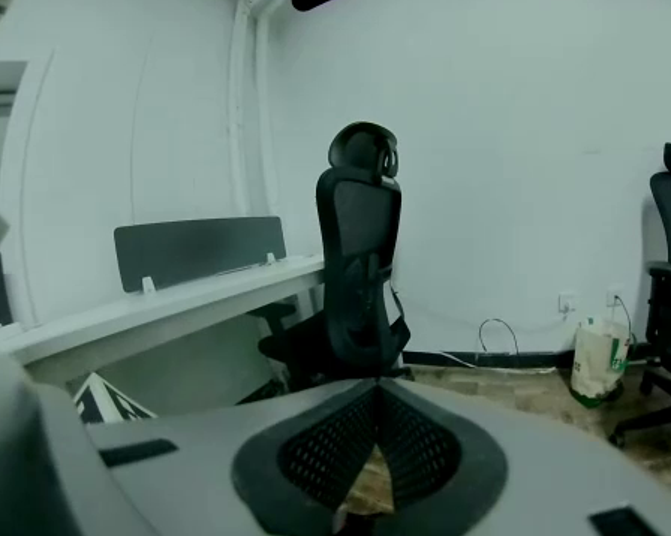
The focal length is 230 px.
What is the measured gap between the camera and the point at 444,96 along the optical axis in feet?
2.81

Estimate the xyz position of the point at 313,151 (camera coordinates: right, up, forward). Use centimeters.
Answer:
(-14.3, 67.7, 126.2)

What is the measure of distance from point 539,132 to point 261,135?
1496 mm

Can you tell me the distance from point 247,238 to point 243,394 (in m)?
0.81

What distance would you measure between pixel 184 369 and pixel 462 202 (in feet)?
4.84

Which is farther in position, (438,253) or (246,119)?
(246,119)

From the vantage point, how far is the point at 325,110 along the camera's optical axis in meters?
1.18

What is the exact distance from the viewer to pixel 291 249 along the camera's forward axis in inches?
55.98

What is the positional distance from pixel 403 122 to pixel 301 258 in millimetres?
882

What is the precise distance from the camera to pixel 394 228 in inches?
35.18

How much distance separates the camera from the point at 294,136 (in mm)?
1306

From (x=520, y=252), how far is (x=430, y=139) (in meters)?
0.69

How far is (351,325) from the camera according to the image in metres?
0.72

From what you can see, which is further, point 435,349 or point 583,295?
point 435,349

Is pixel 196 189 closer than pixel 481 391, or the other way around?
pixel 481 391

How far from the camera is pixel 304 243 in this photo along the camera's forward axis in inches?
53.71

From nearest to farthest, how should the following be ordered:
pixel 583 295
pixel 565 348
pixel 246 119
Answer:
pixel 583 295 → pixel 565 348 → pixel 246 119

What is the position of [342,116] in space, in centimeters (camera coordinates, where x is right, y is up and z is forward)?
(1.1, 85.0, 114.1)

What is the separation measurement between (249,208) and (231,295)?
2.894 ft

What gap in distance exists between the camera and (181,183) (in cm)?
98.0

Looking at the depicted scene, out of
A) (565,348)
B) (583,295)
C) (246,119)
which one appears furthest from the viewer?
(246,119)

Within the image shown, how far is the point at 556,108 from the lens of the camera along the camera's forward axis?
1.908 feet

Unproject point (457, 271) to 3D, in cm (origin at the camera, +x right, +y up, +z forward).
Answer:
(58.9, -1.7, 99.4)
